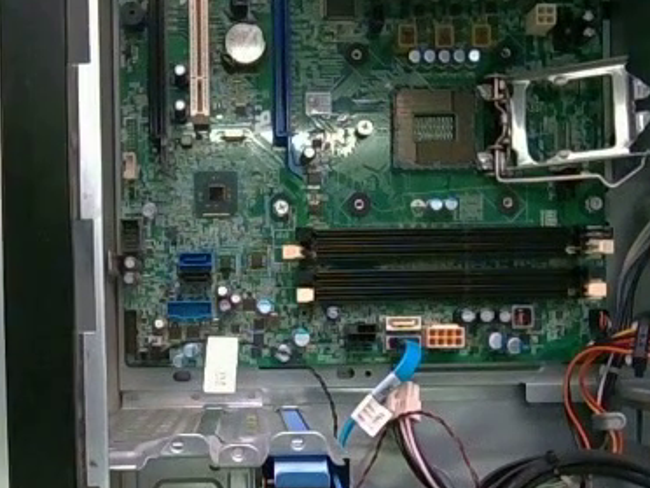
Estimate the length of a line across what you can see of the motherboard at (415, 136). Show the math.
Physical size ~ 23.9 cm
Edges: (121, 136), (610, 136)
Size in the image = 610 - 121 = 489 px
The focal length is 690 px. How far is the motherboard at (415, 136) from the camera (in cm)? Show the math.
Distance from the camera = focal length * physical size / size in the image = 690 * 23.9 / 489 = 33.7 cm
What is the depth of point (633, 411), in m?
0.318
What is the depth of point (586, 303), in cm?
34.6
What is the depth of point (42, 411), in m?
0.190
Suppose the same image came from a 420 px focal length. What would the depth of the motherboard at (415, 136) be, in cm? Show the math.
Distance from the camera = focal length * physical size / size in the image = 420 * 23.9 / 489 = 20.5 cm
